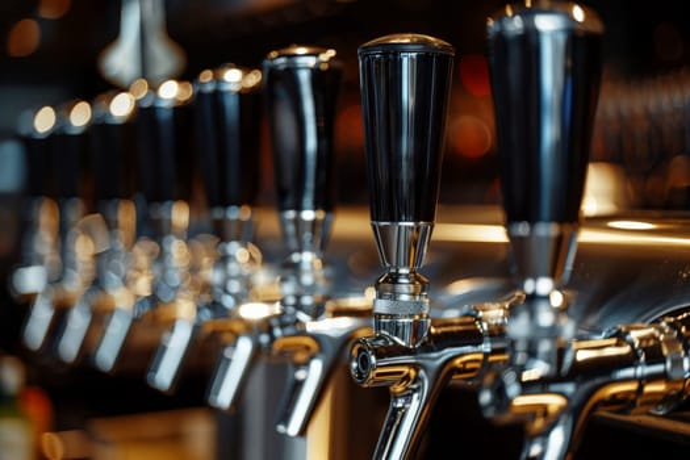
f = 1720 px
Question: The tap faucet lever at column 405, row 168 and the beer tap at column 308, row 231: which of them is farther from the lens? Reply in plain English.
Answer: Between the tap faucet lever at column 405, row 168 and the beer tap at column 308, row 231, the greater distance from the camera belongs to the beer tap.

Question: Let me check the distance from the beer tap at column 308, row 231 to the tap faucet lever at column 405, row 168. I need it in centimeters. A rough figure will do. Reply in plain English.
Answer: The tap faucet lever at column 405, row 168 lies at a distance from the beer tap at column 308, row 231 of about 17 cm.

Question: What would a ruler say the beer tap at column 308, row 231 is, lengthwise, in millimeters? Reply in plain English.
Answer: The overall length of the beer tap at column 308, row 231 works out to 207 mm.

